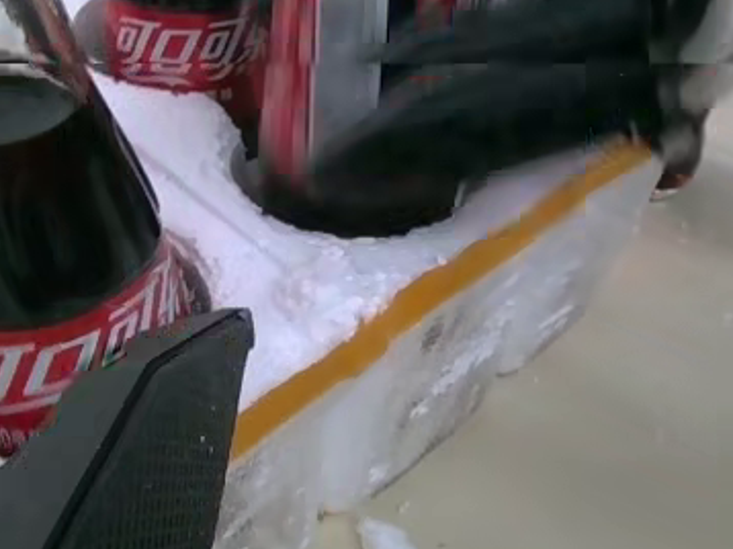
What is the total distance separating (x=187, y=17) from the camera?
0.231 metres

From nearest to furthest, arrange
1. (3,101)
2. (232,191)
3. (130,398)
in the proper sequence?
(130,398)
(3,101)
(232,191)

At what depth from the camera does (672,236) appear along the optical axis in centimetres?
35.6

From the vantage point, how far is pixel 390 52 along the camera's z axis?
16.6cm

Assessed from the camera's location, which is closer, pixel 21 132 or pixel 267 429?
pixel 21 132

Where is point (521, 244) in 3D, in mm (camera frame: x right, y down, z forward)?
(41, -8, 214)

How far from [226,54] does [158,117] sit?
2.8cm

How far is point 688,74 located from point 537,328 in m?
0.119

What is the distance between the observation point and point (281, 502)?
200 millimetres

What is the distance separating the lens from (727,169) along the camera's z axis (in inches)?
15.83

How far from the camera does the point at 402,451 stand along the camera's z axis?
24.1 cm

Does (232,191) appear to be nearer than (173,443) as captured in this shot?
No

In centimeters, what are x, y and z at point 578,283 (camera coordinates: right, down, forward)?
(7.4, 0.3, 27.7)

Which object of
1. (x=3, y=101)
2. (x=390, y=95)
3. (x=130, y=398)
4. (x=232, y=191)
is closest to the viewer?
(x=130, y=398)

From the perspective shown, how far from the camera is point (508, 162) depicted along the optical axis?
0.578ft

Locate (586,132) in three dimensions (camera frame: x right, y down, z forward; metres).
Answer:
(0.048, -0.031, 0.172)

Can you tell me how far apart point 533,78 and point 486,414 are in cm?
14.6

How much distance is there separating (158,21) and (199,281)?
0.287 ft

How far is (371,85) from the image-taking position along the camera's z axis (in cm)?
16.9

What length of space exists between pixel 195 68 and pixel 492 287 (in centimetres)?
10.5

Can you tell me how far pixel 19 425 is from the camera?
15.5 cm

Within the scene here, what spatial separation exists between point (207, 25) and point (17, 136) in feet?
0.358
